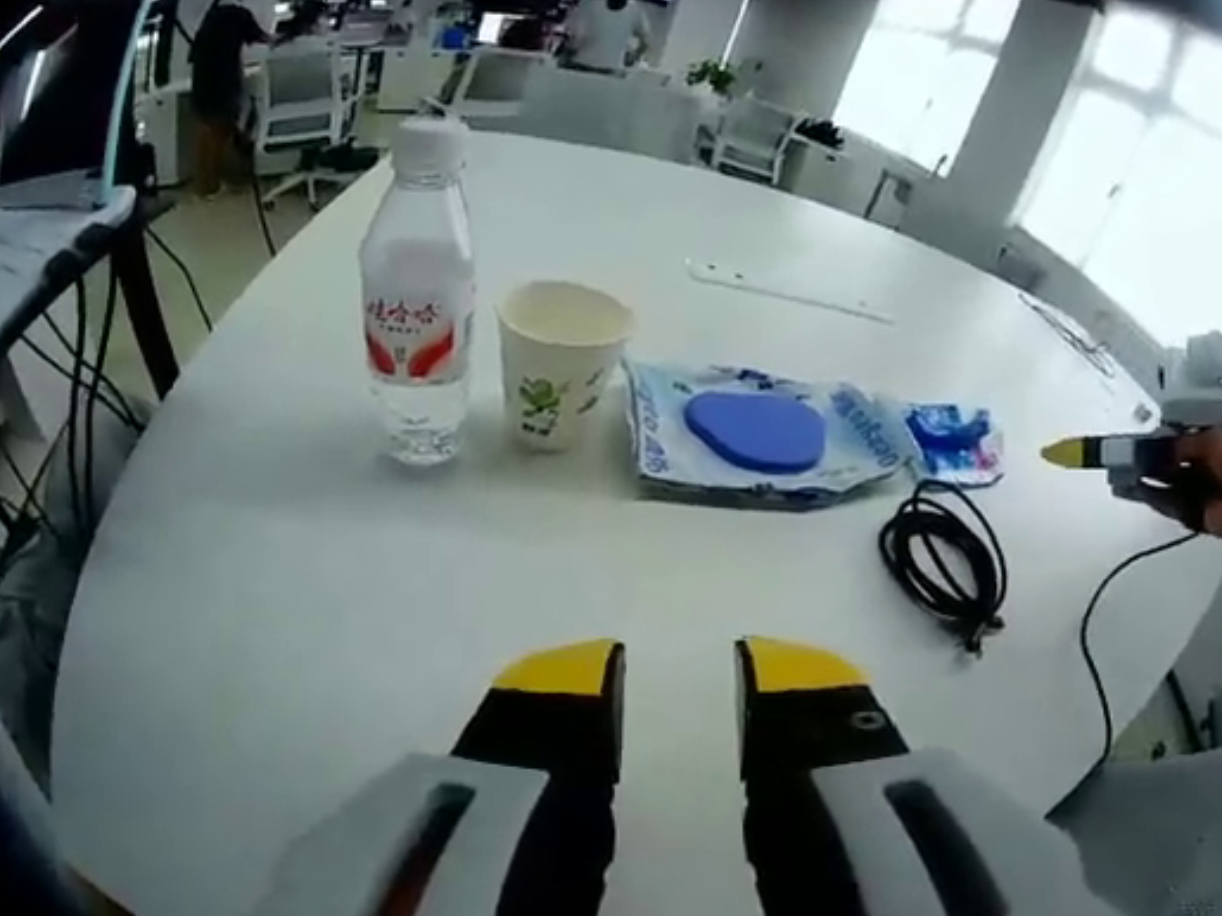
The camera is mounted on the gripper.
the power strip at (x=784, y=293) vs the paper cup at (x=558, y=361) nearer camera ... the paper cup
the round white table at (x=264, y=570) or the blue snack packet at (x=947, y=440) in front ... the round white table
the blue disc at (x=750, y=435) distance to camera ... 13.2 inches
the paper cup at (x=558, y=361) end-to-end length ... 3.9 inches
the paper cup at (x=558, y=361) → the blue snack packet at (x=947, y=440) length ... 13.3 inches
